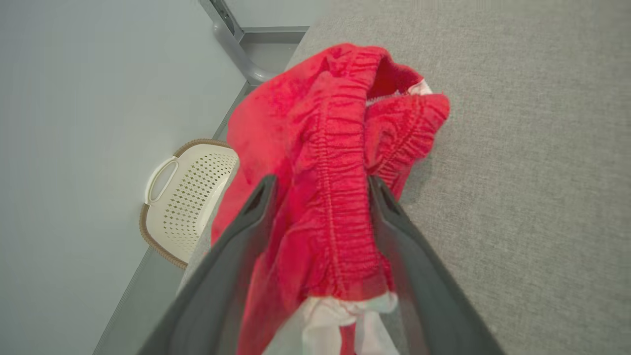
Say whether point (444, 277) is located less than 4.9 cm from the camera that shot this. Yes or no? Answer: No
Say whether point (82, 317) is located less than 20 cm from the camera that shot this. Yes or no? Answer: No
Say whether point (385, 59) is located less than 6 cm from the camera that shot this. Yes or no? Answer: No
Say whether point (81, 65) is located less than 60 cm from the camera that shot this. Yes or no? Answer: Yes
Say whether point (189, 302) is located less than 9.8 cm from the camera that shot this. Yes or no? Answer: Yes
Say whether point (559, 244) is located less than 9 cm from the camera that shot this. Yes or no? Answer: No
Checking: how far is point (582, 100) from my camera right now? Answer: 15.7 cm
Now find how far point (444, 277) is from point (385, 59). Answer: 11.4 cm
